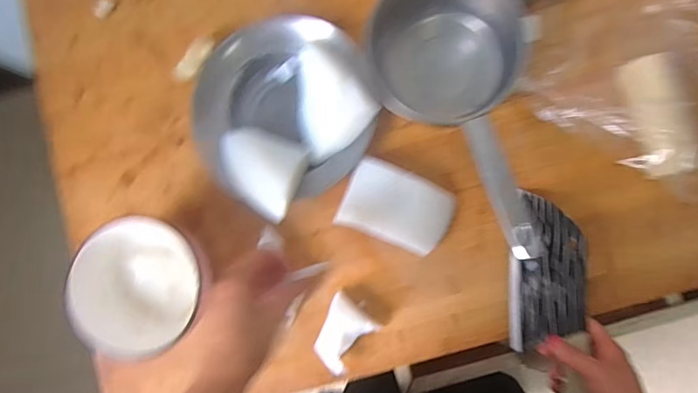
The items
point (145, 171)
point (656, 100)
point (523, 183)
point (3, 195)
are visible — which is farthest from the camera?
point (3, 195)

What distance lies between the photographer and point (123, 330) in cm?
55.7

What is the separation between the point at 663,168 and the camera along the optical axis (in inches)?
17.89

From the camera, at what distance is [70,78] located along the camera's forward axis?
0.635m

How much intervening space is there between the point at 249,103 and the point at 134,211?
0.187 meters

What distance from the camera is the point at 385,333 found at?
0.539 metres

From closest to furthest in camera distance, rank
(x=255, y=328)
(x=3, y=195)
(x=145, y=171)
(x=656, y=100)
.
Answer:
(x=255, y=328) < (x=656, y=100) < (x=145, y=171) < (x=3, y=195)

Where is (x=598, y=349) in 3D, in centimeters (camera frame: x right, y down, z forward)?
(23.8, 14.6, 43.8)

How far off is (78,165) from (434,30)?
452 mm

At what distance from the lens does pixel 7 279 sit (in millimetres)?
1404

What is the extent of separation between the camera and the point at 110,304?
554 millimetres

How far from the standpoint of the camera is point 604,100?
50.2 centimetres

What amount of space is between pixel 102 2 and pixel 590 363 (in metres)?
0.682

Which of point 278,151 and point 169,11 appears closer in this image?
point 278,151

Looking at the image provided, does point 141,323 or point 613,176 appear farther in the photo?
point 141,323

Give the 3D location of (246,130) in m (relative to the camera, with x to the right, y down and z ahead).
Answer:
(-0.116, -0.076, 0.579)

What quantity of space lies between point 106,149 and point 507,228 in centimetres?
48.1

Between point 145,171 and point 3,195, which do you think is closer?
point 145,171

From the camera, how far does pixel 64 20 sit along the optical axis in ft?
2.111

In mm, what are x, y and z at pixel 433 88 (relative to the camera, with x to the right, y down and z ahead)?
(99, -123, 552)

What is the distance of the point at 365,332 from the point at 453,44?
33.6 cm

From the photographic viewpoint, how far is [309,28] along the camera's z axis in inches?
19.66

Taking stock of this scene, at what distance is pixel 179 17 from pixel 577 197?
0.520 metres
